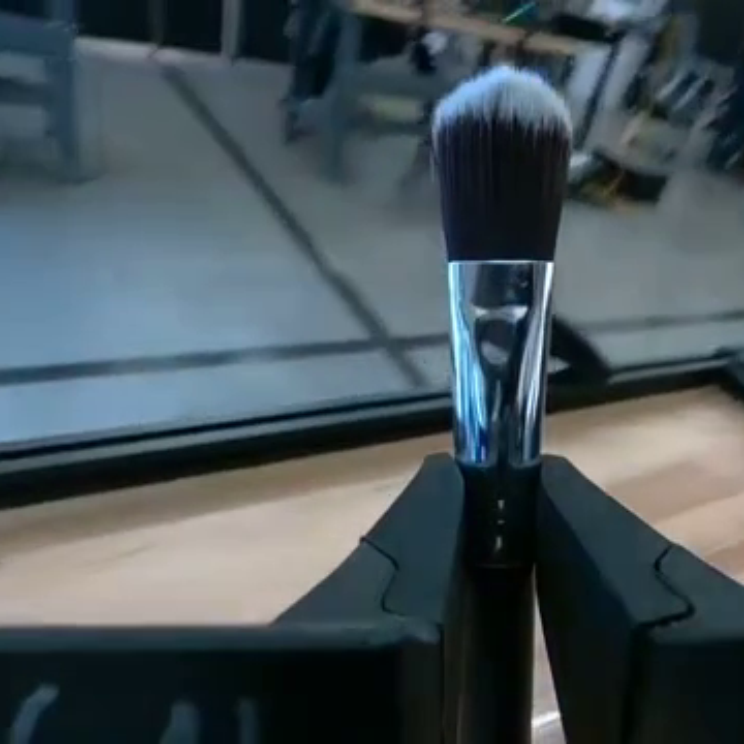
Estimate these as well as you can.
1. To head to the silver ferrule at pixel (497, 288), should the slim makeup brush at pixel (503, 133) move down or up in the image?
Down.
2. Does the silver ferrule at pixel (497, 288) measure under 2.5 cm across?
Yes.
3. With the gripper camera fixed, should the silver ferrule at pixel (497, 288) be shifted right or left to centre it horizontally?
Left.
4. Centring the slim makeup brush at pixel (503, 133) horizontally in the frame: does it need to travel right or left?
Left.
